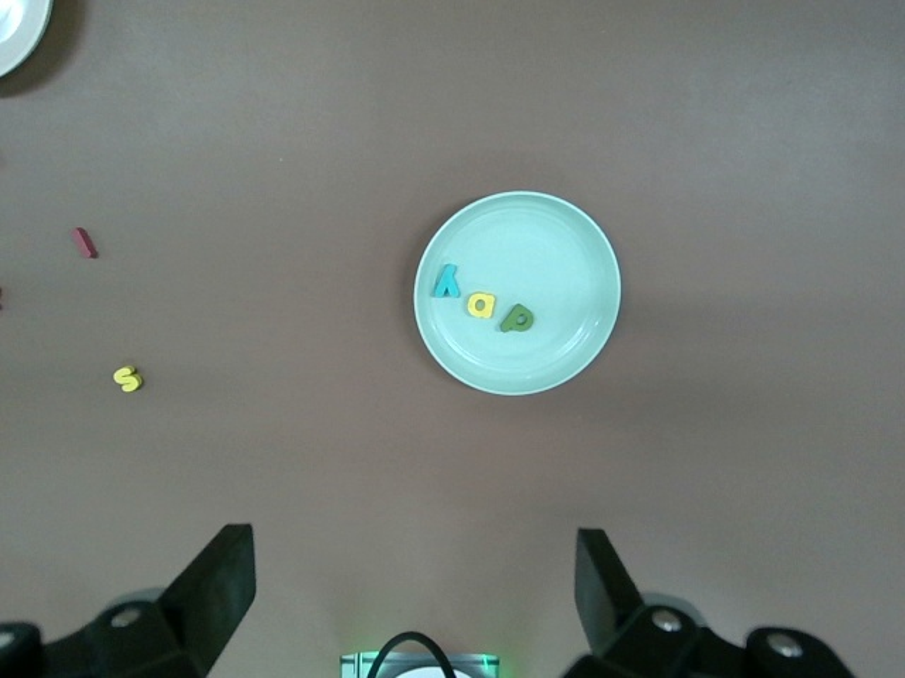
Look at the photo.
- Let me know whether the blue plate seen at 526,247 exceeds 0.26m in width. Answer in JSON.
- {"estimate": false}
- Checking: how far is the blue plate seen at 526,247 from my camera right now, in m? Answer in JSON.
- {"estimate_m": 0.529}
